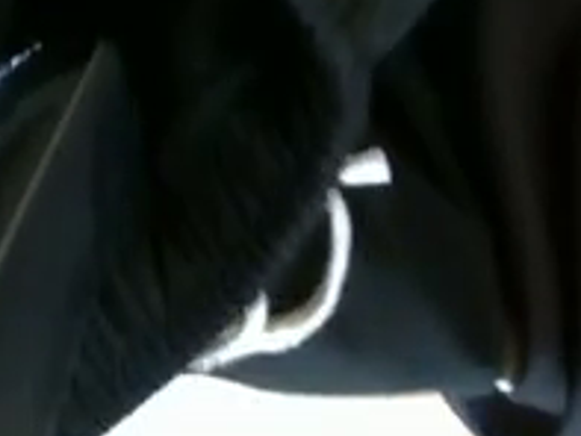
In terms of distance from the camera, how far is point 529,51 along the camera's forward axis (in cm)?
28.1

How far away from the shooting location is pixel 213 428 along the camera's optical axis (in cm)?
64.4

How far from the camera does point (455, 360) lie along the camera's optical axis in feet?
0.77

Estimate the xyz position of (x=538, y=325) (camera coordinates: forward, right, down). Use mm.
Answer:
(237, 62, 27)

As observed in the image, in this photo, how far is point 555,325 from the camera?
9.39 inches

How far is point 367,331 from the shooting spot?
9.03 inches

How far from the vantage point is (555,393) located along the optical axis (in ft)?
0.78

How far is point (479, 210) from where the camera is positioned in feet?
0.83

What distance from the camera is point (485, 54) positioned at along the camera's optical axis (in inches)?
10.56

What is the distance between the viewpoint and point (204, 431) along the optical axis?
644mm

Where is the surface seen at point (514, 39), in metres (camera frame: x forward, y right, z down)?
(0.279, 0.067, -0.053)

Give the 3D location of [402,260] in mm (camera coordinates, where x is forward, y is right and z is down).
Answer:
(234, 28, 10)
